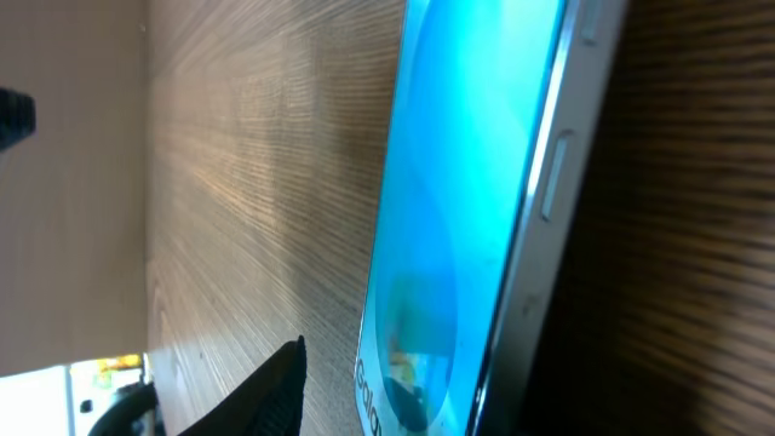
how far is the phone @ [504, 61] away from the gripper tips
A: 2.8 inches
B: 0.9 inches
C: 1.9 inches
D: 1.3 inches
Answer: A
